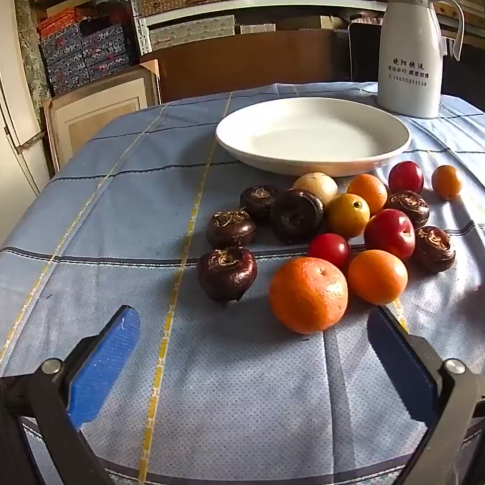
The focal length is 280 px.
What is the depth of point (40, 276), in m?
0.22
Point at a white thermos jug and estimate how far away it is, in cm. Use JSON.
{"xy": [411, 48], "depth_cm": 37.1}
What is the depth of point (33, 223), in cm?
29.3
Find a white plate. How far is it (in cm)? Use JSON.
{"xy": [296, 136], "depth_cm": 37.7}
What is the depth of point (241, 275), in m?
0.18
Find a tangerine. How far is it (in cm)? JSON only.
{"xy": [308, 291], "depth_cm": 14.5}
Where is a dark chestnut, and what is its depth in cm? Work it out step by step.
Pixel: (225, 272)
Endpoints: (198, 279), (256, 269)
Size in pixels = sqrt((256 - 198)^2 + (279 - 269)^2) = 59 px
Real size: about 4.1 cm
Depth = focal length * real size / size in pixels = 280 * 4.1 / 59 = 19.5 cm
